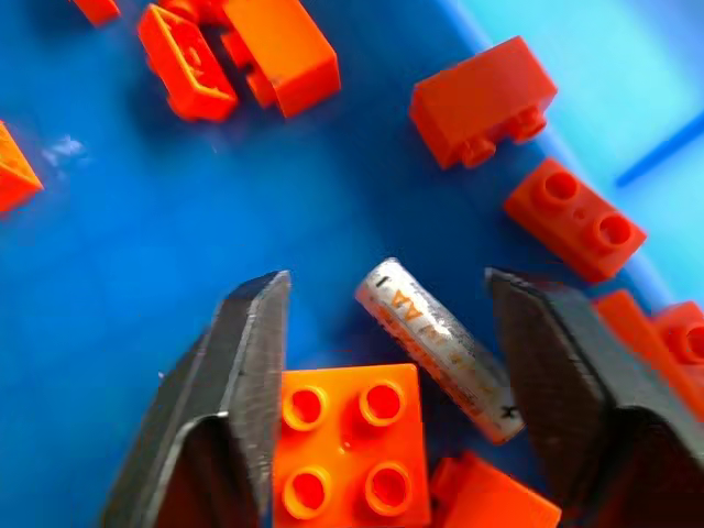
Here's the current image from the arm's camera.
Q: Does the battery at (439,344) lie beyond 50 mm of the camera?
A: yes
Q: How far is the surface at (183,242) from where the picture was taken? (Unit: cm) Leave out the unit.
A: 12.6
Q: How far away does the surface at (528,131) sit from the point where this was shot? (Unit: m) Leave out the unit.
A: 0.120
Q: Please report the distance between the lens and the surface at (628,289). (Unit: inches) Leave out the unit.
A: 4.6
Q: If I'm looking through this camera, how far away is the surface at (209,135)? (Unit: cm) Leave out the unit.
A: 13.5
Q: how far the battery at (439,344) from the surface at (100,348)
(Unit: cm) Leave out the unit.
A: 9.1
